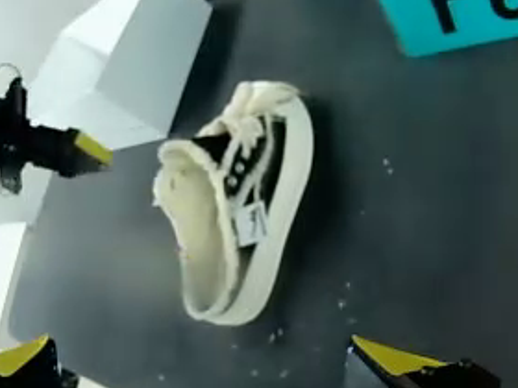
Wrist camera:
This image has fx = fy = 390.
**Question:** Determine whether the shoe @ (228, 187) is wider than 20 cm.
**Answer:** no

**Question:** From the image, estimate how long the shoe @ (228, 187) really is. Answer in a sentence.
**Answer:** I'd guess 23.6 cm.

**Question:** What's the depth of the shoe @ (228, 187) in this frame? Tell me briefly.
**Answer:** Close to 33.0 cm.

